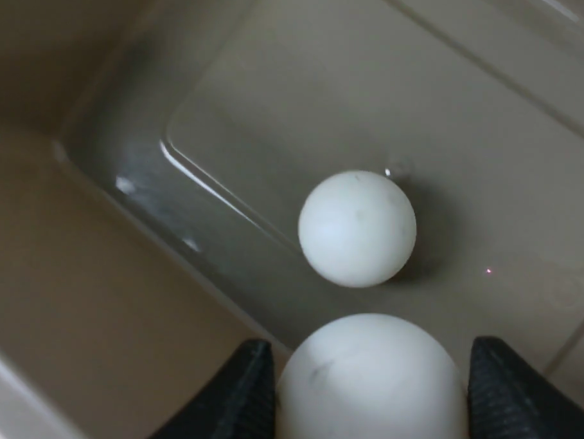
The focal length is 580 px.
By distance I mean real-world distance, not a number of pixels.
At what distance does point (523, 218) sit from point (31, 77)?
7.33 inches

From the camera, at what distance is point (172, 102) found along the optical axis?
236mm

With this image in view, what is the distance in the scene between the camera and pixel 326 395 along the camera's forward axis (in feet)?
0.338

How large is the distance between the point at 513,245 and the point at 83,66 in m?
0.177

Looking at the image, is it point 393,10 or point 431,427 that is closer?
point 431,427

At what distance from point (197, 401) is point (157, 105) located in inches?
6.61

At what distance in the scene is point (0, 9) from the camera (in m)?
0.205

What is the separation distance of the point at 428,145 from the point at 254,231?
7.3 cm

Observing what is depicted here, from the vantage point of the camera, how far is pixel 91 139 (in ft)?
0.796

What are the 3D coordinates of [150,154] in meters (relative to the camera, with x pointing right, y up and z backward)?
(-0.055, 0.025, -0.236)

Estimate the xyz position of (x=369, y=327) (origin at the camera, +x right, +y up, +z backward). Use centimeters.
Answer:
(1.5, -2.1, -11.0)

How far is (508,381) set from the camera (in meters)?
0.091

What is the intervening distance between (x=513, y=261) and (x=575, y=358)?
0.129 ft

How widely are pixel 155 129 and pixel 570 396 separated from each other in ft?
0.600

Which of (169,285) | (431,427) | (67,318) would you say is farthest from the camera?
(169,285)

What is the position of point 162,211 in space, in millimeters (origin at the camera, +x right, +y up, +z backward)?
(-50, 3, -233)

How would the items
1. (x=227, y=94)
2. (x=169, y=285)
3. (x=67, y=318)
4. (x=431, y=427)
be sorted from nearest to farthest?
(x=431, y=427)
(x=67, y=318)
(x=169, y=285)
(x=227, y=94)

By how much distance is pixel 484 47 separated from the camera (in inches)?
8.27

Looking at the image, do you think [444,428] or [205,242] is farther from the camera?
[205,242]

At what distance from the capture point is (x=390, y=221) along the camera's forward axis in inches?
6.96

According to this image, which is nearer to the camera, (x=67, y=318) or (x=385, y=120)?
(x=67, y=318)

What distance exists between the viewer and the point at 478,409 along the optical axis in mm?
104

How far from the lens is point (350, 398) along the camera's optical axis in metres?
0.101
